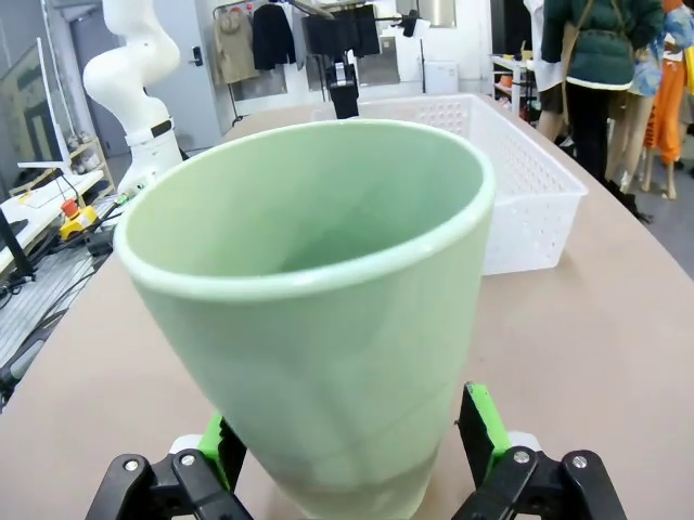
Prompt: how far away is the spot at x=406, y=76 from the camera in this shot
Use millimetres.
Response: Maybe 3464 mm.

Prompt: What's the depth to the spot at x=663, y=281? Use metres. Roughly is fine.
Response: 0.26 m or so.

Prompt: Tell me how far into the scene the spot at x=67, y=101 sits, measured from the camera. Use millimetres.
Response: 2865 mm or so.

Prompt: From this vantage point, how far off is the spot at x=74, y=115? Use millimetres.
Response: The depth is 3077 mm.

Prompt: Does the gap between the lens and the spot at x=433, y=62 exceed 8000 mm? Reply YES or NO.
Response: NO.

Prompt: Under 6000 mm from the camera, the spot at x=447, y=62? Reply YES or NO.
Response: YES.

